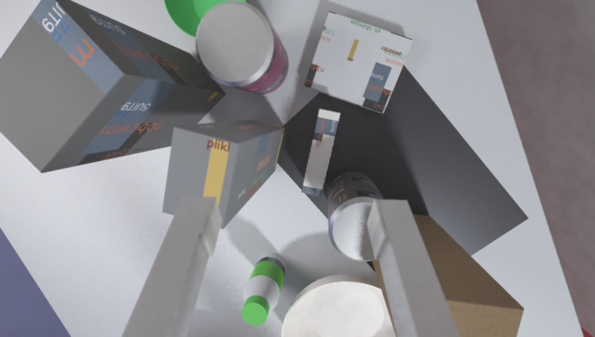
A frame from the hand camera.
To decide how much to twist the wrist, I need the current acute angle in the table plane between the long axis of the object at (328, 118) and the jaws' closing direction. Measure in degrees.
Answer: 80°
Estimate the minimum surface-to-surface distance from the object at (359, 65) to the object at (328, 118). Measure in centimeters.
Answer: 1.7 cm
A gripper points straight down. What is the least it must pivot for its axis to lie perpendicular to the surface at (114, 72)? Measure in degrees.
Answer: 0°
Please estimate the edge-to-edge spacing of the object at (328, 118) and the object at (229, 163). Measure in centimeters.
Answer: 4.1 cm
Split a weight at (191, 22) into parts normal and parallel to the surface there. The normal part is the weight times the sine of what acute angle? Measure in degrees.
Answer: 47°
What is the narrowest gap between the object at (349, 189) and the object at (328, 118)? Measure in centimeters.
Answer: 1.0 cm
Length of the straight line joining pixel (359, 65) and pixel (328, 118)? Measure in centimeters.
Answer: 7.8 cm
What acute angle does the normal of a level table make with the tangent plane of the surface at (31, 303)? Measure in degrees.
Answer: 0°
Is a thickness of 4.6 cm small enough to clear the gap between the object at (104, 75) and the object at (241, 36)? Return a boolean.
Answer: false
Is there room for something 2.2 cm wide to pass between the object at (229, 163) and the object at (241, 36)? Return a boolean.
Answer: true
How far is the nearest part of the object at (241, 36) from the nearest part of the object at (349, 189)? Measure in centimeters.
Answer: 14.0 cm
